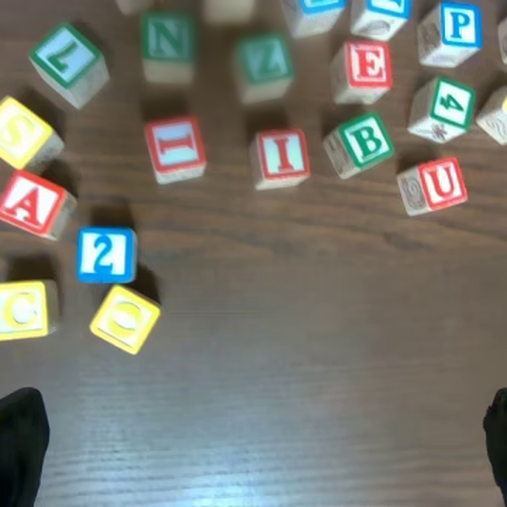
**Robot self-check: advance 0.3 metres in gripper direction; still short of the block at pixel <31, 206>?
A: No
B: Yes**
A

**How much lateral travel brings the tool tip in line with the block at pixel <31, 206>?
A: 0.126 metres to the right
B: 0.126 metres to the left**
B

